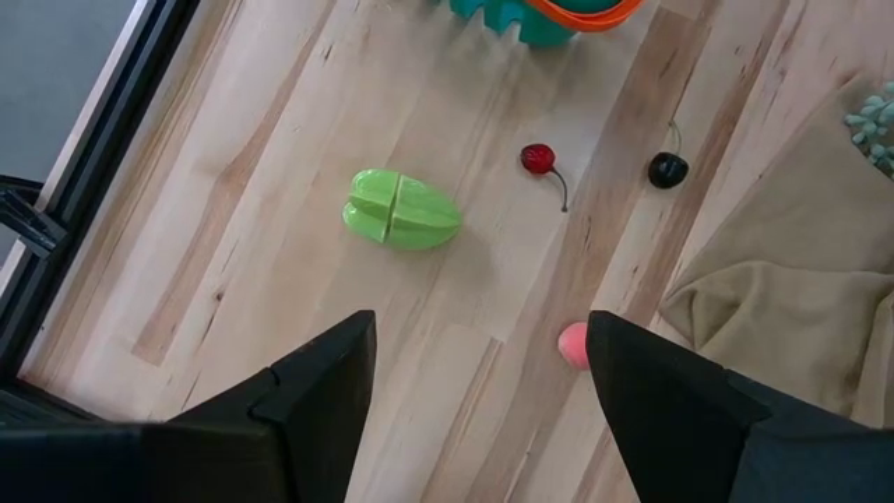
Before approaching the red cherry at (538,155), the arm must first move 51 mm right and 13 mm up.
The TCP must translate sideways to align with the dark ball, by 140 mm right.
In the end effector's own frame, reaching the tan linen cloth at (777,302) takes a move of 214 mm right, 80 mm down and 182 mm forward.
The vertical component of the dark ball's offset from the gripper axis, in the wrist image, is 6 mm up.
